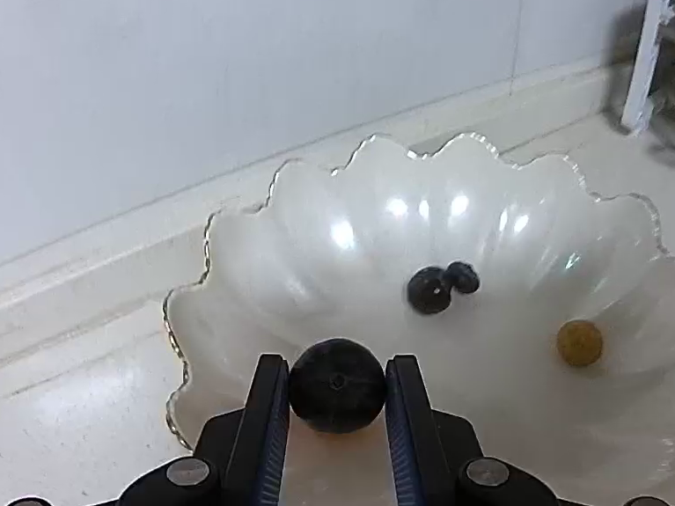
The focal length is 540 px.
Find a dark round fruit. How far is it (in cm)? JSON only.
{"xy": [334, 379], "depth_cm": 11.4}
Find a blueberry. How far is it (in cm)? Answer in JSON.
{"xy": [462, 275], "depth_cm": 31.5}
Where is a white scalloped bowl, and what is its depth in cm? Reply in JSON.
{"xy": [305, 267], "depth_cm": 32.0}
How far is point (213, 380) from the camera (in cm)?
24.1
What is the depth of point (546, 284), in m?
0.314
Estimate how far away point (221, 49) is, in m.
0.288
